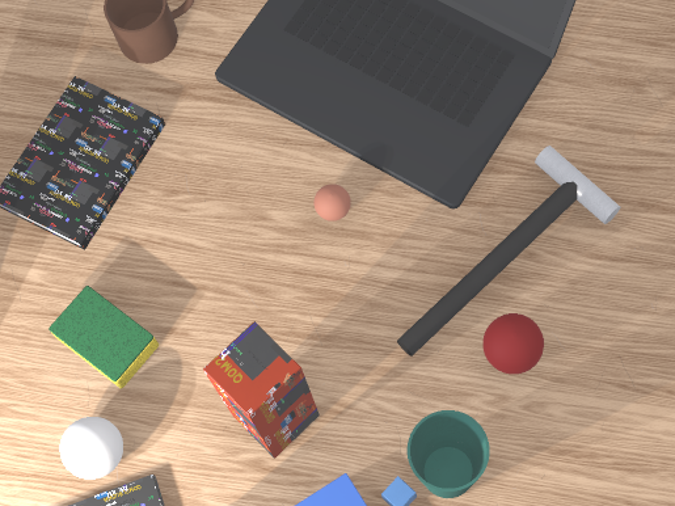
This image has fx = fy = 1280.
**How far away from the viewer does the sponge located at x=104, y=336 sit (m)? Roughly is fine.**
Approx. 1.4 metres

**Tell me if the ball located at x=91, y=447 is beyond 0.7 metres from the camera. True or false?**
True

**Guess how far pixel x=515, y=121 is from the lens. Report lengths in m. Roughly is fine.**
Approx. 1.5 metres

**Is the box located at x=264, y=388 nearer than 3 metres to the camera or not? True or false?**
True

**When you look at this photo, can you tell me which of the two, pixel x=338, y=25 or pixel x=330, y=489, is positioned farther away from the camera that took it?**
Pixel x=338, y=25

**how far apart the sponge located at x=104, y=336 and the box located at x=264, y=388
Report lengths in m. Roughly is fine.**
Approx. 0.3 metres

